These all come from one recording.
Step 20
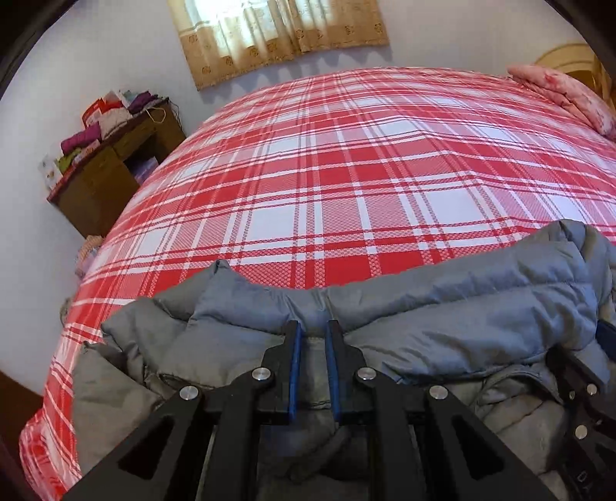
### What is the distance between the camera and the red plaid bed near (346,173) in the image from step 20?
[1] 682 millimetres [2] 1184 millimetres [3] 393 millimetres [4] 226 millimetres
4

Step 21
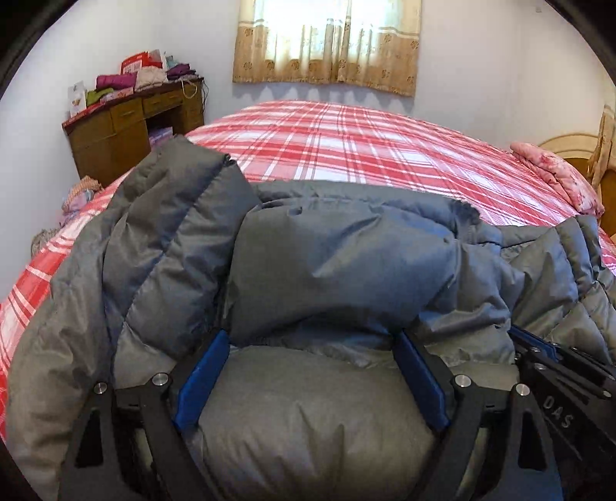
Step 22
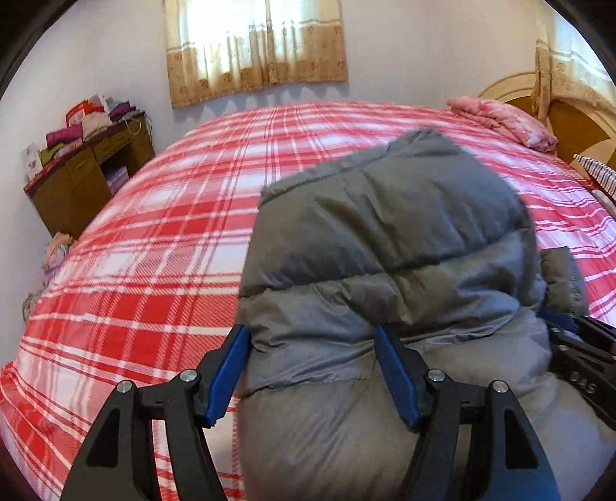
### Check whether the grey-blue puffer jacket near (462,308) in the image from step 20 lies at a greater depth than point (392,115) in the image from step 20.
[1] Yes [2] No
2

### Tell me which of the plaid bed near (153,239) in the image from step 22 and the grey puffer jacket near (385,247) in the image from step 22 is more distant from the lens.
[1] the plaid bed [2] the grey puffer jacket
1

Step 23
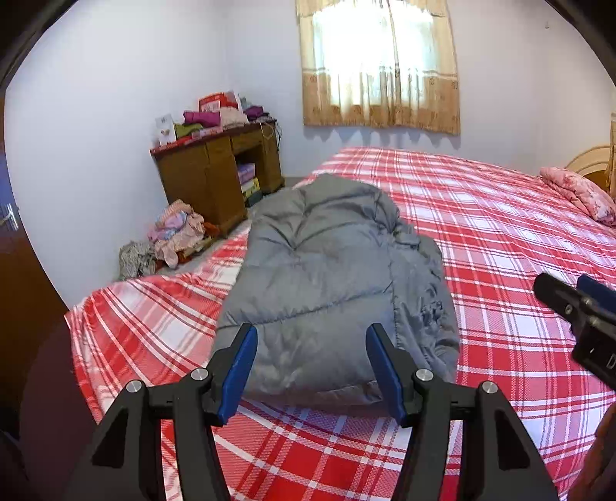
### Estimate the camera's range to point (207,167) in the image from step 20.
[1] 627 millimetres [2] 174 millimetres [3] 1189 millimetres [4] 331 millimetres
4

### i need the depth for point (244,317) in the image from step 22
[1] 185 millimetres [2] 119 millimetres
2

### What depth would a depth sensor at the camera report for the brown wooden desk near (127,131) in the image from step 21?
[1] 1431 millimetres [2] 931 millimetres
2

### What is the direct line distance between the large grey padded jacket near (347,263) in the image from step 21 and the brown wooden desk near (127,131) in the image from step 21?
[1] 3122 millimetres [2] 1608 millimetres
2

